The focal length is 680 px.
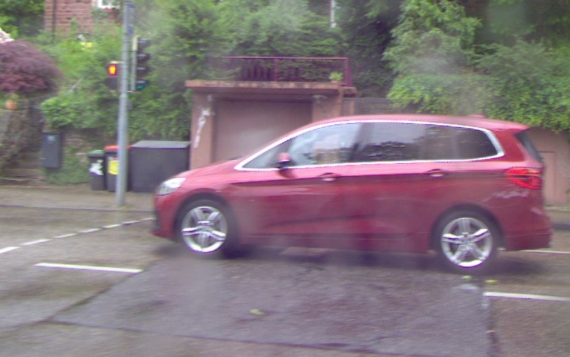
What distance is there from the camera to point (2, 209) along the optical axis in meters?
17.4

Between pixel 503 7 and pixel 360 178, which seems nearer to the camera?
pixel 360 178

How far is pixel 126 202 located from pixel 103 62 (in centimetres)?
432

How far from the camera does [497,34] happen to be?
17.0m

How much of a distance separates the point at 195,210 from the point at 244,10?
1126 centimetres

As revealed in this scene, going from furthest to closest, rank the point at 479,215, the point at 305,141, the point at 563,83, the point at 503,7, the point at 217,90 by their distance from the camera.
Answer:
the point at 503,7 → the point at 217,90 → the point at 563,83 → the point at 305,141 → the point at 479,215

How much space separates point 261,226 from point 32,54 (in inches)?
525

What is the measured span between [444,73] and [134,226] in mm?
7999

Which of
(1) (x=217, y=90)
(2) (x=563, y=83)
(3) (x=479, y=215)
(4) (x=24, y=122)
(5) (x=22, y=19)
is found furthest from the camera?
(5) (x=22, y=19)

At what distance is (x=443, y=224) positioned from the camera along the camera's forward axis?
695 cm

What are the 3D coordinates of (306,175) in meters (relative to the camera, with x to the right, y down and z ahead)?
(0.23, -0.04, 7.26)

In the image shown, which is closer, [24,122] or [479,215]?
[479,215]

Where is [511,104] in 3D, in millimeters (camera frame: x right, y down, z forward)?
(4698, -1467, 13900)

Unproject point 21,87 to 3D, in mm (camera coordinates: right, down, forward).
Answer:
(-7021, -2338, 18072)

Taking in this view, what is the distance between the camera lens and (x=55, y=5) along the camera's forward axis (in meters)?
24.9

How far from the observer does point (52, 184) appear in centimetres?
1668

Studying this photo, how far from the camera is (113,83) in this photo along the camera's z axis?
46.4 feet

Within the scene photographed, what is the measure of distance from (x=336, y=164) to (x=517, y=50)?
27.1 ft

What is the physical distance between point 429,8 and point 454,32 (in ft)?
2.56

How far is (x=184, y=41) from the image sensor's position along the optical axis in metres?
15.6

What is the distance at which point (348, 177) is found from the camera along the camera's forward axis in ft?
23.4

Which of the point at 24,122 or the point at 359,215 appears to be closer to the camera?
the point at 359,215

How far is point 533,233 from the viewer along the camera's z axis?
6902 millimetres
